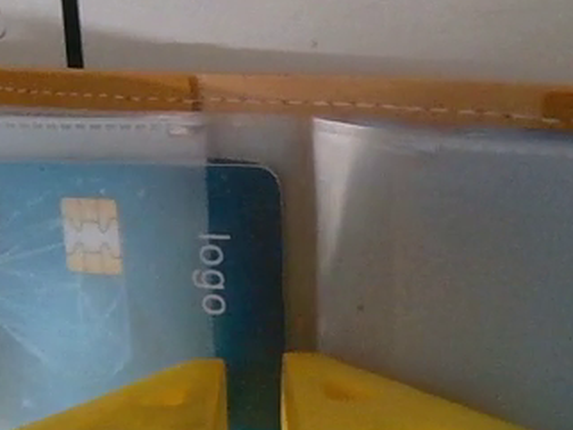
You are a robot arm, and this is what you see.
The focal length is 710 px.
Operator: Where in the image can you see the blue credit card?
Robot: (79, 291)
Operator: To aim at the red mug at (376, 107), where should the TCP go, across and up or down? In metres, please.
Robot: I'd need a view that shows the red mug, and this one doesn't.
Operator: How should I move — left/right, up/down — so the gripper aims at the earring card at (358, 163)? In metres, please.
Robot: There isn't an earring card in this view.
